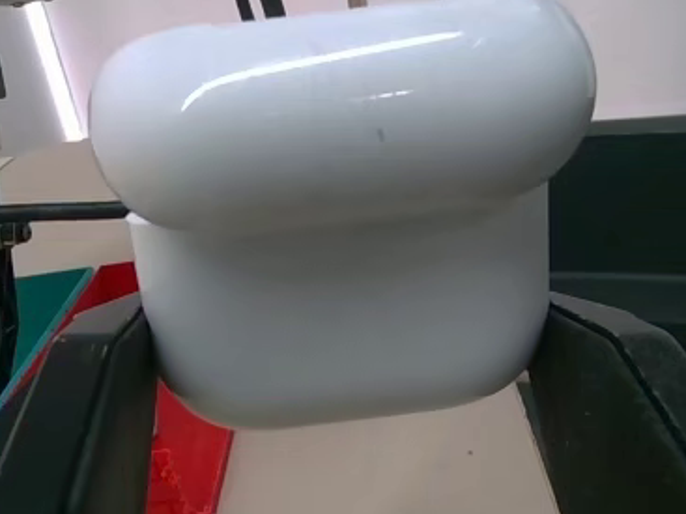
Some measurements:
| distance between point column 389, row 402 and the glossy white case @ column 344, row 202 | 3.0 cm |
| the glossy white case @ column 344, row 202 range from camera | 7.2 cm |
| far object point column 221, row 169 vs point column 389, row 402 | Point column 389, row 402 |
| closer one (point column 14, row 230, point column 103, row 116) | Point column 103, row 116 |
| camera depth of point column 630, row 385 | 7.2 cm |
